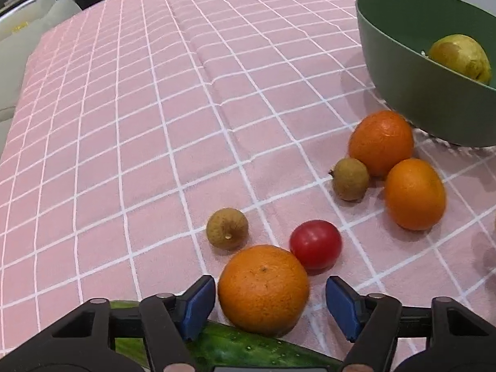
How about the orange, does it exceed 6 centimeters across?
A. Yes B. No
B
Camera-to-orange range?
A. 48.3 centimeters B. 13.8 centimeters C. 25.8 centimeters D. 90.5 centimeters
B
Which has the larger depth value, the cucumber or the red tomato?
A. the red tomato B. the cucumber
A
